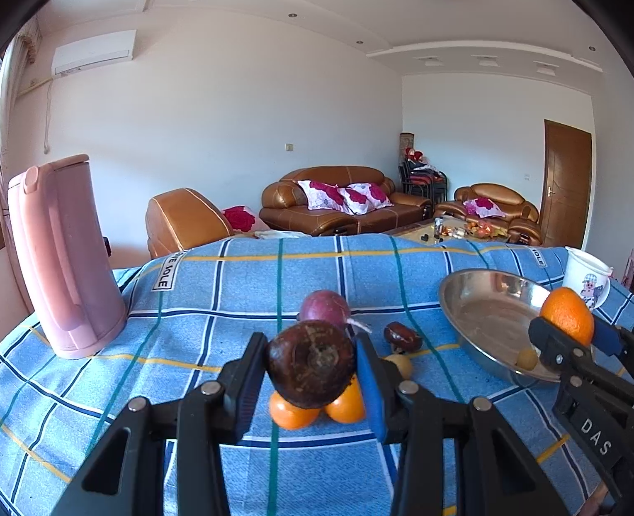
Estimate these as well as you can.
**Question:** From the camera, how far is the blue checked tablecloth at [217, 290]? Measure in m.
**Answer:** 0.30 m.

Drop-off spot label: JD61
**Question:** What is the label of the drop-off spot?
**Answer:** The drop-off spot is labelled JD61.

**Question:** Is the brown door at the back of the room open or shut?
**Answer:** The brown door is shut.

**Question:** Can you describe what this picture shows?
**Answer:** Two black grippers are handling fruit on a table with a blue checked cloth, with a pink kettle, a metal bowl and a mug nearby and brown sofas in the room behind.

**Question:** How far does the camera sit from pixel [421, 373]? Measure in m.
**Answer:** 0.20 m.

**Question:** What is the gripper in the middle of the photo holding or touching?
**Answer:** A round, dark brown fruit

**Question:** Depth of pixel [257, 173] from the viewer? Measure in m.
**Answer:** 2.54 m.

